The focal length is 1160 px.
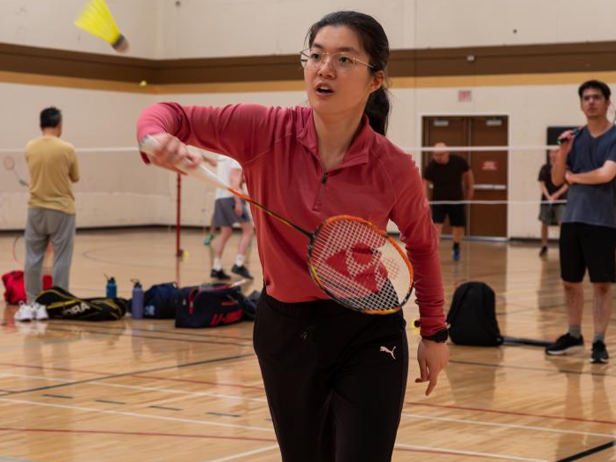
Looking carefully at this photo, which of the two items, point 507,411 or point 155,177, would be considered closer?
point 507,411

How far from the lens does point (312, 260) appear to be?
357 centimetres

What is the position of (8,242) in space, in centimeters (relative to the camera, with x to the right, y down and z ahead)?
(-629, 24, 2428)

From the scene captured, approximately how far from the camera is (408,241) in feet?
12.5

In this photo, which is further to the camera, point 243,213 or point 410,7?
point 410,7

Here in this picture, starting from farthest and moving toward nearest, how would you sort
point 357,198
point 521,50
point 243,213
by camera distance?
point 521,50
point 243,213
point 357,198

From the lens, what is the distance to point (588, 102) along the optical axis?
930 cm

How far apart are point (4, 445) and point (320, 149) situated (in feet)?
12.0

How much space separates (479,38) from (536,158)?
11.2 feet

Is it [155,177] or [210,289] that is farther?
[155,177]

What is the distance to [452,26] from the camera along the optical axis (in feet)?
86.2

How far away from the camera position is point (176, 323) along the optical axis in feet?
39.2

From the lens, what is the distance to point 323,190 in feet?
12.0

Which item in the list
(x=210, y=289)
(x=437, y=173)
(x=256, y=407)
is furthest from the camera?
(x=437, y=173)

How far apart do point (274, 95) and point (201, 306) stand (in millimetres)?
17447

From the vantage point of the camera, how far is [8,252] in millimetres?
21705

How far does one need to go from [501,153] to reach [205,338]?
15.6 meters

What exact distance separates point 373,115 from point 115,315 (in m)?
8.79

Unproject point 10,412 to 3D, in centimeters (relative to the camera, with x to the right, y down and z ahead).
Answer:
(-193, 118, 750)

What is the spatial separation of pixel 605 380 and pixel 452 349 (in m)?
1.91

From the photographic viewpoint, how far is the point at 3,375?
8.89 m

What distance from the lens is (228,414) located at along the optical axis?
750 centimetres

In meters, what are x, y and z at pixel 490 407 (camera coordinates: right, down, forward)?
(1.23, 1.19, 7.87)
